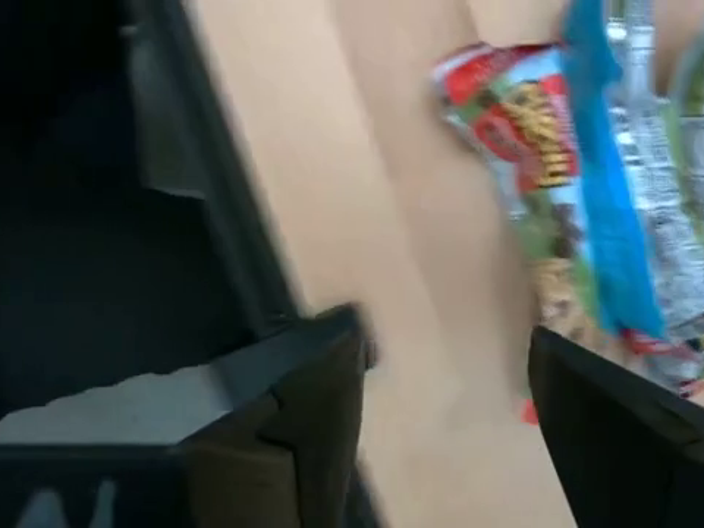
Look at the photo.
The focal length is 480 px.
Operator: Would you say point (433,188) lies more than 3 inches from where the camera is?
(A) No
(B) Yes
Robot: (B)
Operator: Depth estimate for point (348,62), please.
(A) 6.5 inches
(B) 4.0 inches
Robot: (A)
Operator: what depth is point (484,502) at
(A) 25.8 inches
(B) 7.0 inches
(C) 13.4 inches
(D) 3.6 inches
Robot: (B)
